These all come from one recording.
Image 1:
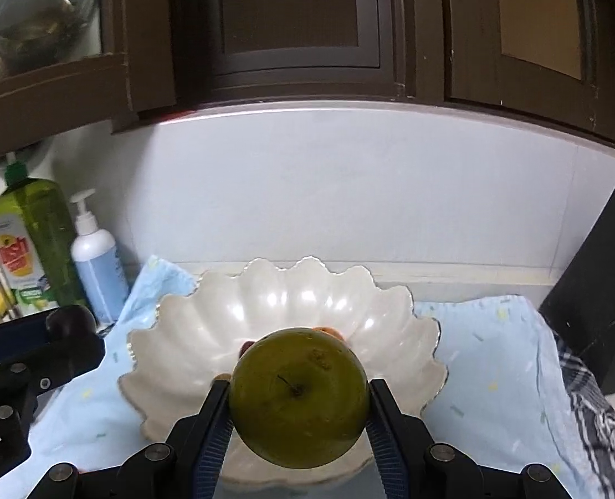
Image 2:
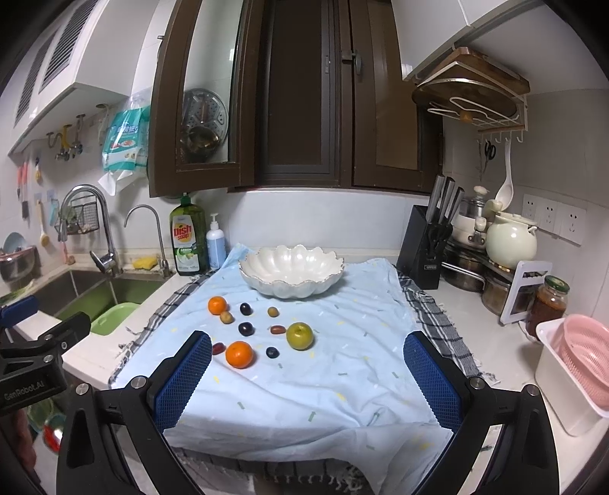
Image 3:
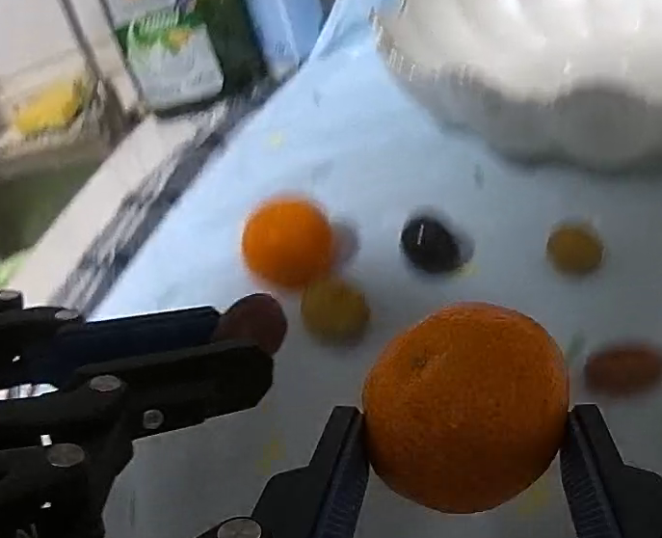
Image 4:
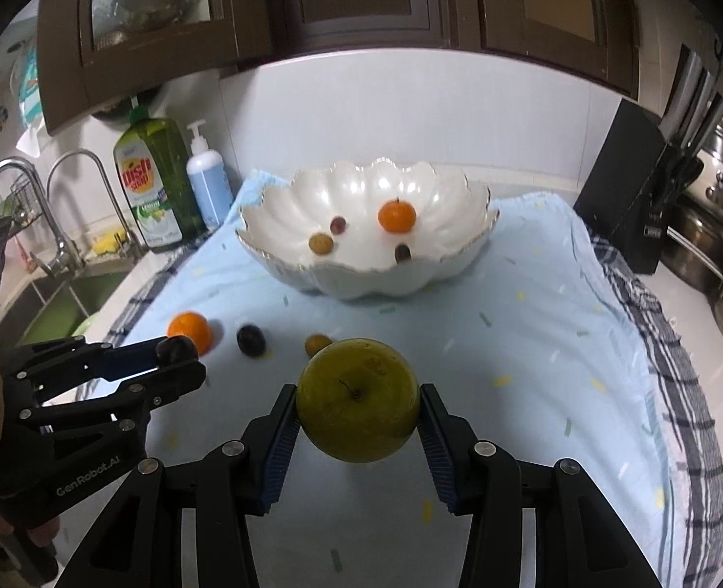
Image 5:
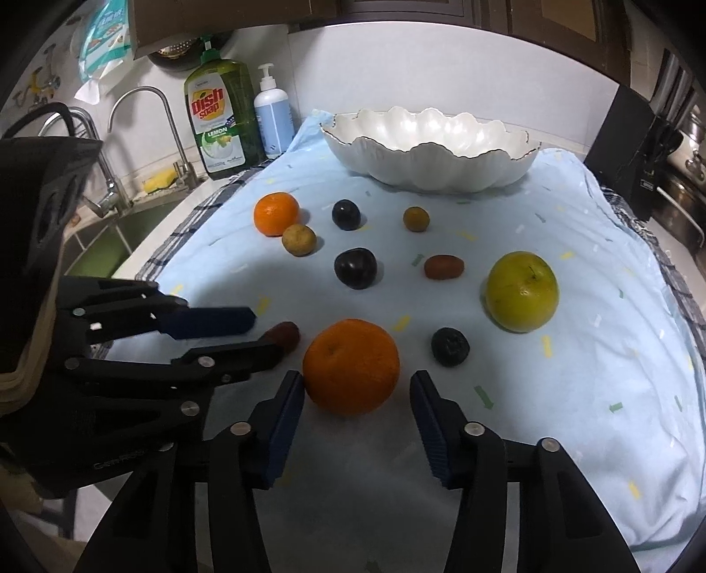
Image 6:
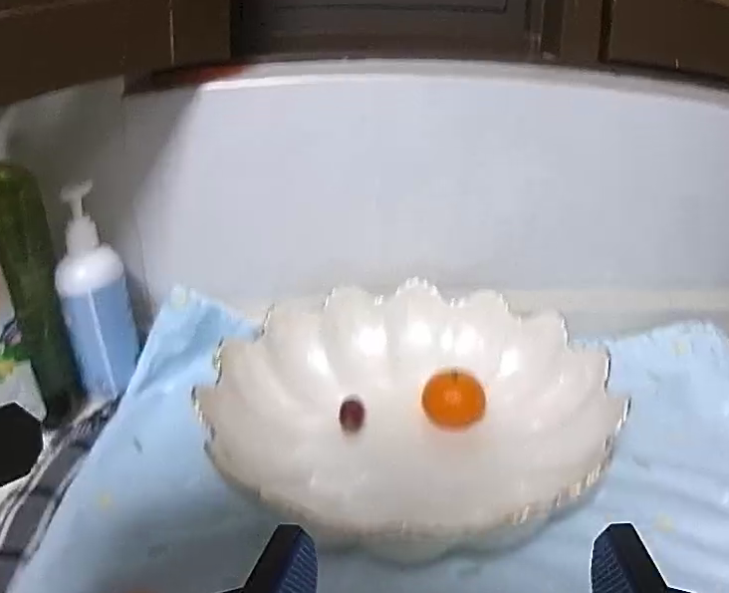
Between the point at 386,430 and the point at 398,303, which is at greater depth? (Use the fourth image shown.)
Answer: point at 398,303
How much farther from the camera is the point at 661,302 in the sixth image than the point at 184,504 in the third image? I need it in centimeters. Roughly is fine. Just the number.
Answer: 34
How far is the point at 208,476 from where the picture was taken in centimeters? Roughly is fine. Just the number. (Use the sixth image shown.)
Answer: 41
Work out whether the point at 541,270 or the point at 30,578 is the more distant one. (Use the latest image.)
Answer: point at 541,270
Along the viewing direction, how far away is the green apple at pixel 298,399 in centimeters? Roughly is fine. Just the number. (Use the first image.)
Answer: 9
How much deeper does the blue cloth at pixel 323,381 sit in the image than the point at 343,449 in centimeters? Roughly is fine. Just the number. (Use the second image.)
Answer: 12
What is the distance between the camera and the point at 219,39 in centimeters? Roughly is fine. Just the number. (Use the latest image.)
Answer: 45
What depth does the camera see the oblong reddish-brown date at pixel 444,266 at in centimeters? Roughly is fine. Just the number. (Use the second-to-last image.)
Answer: 18
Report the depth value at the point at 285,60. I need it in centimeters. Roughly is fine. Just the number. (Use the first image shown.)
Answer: 45
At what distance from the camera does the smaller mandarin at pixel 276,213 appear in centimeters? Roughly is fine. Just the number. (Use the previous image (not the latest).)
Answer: 23
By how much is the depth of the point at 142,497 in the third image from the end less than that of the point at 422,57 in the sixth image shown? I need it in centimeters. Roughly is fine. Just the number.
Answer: 47
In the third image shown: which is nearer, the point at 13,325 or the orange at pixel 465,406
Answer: orange at pixel 465,406
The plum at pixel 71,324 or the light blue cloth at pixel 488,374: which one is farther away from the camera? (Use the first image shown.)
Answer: light blue cloth
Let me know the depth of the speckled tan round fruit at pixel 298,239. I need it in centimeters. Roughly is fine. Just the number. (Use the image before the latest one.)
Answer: 21
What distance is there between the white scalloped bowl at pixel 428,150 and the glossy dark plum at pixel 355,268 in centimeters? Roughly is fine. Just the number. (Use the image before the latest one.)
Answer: 13
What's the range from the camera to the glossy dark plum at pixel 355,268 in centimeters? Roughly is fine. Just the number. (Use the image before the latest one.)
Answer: 18
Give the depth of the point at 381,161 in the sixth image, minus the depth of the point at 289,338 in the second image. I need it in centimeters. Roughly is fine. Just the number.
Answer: 10
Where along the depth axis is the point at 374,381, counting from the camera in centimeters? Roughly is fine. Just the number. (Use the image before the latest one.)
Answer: 11
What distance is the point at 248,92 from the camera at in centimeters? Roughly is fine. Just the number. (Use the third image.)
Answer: 48
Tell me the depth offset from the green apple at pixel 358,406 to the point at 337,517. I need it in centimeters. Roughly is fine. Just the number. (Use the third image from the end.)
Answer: 5
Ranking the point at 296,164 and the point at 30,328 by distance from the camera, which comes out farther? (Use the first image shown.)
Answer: point at 296,164
